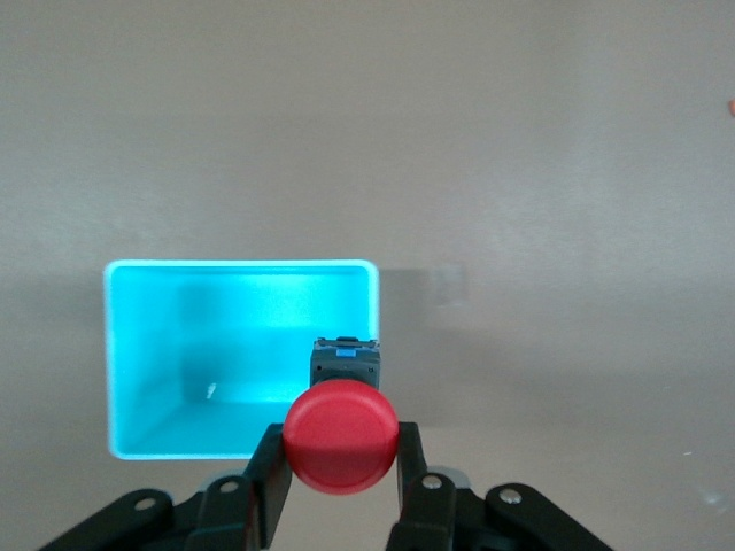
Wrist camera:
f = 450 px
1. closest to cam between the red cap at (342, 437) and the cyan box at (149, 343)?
the red cap
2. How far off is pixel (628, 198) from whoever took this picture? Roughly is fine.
roughly 30 centimetres
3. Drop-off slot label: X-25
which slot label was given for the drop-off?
The drop-off slot label is X-25.
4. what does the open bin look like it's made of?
Molded plastic, by the look
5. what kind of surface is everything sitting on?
It's a plain, smooth grey surface with a slight sheen.
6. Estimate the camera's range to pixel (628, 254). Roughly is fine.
roughly 31 centimetres
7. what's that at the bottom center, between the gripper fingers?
It's a round red disc, like a cap or a push button.
